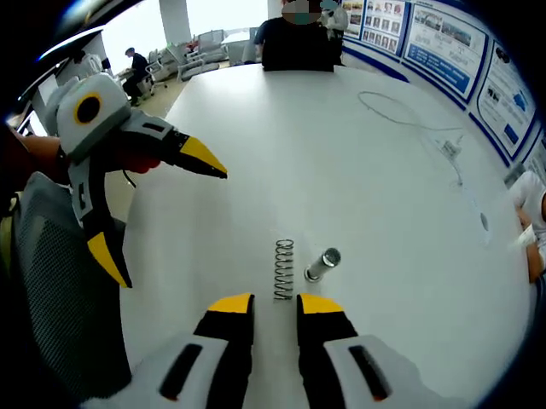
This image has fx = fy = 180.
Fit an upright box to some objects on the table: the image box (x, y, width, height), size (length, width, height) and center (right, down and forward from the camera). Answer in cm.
1. metal cylinder: [304, 248, 37, 35]; [1.3, 1.3, 5.8]; [3.4, 4.7, 12.2] cm

